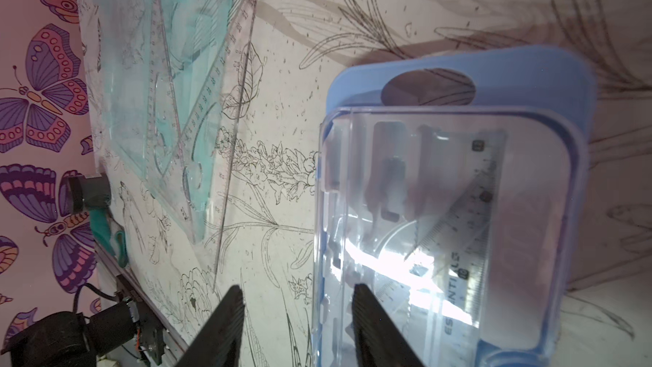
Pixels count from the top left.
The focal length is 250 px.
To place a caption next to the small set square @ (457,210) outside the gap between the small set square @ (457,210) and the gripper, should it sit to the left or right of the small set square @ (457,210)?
Right

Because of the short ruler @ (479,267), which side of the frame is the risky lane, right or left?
Right

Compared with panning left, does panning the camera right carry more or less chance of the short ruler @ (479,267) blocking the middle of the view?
More

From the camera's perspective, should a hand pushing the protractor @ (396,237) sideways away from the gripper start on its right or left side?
Left

